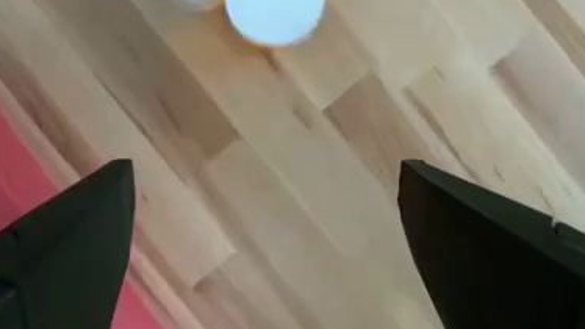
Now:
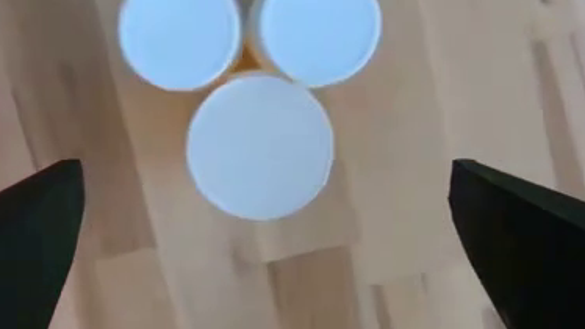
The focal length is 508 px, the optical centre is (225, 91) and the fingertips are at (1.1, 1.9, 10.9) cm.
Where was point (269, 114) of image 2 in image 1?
out of view
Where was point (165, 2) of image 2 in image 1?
out of view
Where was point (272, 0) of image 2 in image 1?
out of view
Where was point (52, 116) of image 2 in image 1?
[127, 77]
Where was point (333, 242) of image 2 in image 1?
[361, 72]
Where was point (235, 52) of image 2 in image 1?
out of view
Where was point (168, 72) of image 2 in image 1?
out of view
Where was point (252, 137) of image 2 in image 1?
out of view
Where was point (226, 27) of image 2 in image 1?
out of view
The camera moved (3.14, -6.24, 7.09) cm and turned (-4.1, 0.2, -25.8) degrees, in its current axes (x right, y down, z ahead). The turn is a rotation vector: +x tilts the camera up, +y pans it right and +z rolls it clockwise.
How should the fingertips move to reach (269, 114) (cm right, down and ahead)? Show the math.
Match in image 1: out of view, so can't triangulate
Depth by eye ≈ 15.3 cm
Right of the camera = (x - centre x) × depth / focal length = (269 - 225) × 15.3 / 508 = 1.3 cm
Down from the camera = (y - centre y) × depth / focal length = (114 - 91) × 15.3 / 508 = 0.7 cm
Offset = (right, down, depth) - fingertips = (1.3, 0.7, 15.3) - (1.1, 1.9, 10.9) = (0.2, -1.2, 4.4) cm
Is that point where the fingertips would close? no
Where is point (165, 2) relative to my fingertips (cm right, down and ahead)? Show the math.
Match in image 1: out of view, so can't triangulate
Depth by eye ≈ 14.6 cm
Right of the camera = (x - centre x) × depth / focal length = (165 - 225) × 14.6 / 508 = -1.7 cm
Down from the camera = (y - centre y) × depth / focal length = (2 - 91) × 14.6 / 508 = -2.6 cm
Offset = (right, down, depth) - fingertips = (-1.7, -2.6, 14.6) - (1.1, 1.9, 10.9) = (-2.8, -4.5, 3.7) cm
Is that point where the fingertips would close? no
